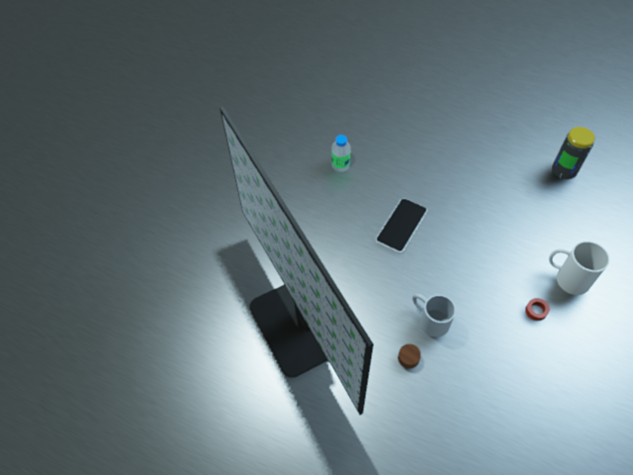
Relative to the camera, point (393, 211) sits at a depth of 1.53 meters.
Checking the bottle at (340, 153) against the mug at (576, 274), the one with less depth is the mug.
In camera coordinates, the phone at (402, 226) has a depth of 1.51 meters.
